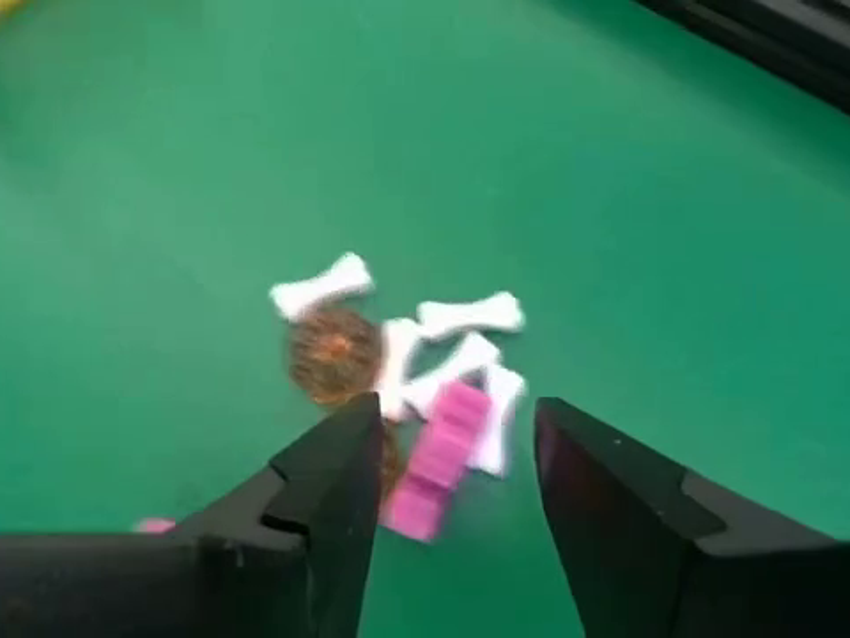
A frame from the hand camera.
Along the approach vector, what's the offset from the TCP to the white bone at (344, 280)?

approx. 5.1 centimeters

what's the in-plane offset to the white bone at (344, 280) from the tool tip's line

left 2.8 centimeters, up 1.1 centimeters

